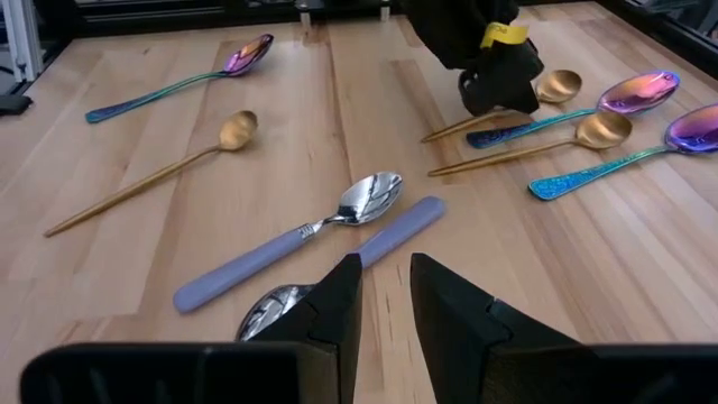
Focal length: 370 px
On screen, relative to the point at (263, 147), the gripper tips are lower.
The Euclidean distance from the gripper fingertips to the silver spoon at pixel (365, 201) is 14 centimeters.
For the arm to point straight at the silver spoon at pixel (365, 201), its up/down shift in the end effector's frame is 3 centimeters down.
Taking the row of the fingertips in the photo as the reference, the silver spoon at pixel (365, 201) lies above it.
